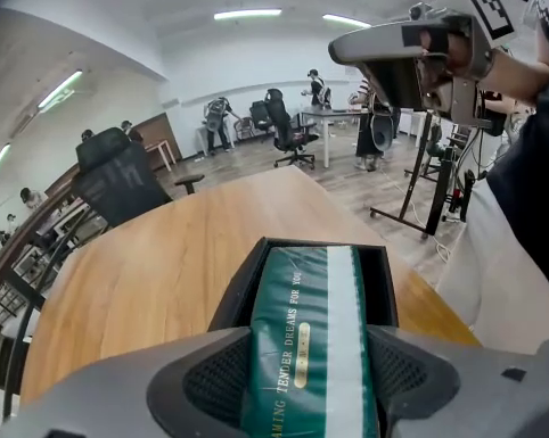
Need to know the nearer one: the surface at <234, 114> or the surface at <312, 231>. the surface at <312, 231>
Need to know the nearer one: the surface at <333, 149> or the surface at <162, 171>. the surface at <333, 149>
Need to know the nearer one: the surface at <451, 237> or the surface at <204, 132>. the surface at <451, 237>
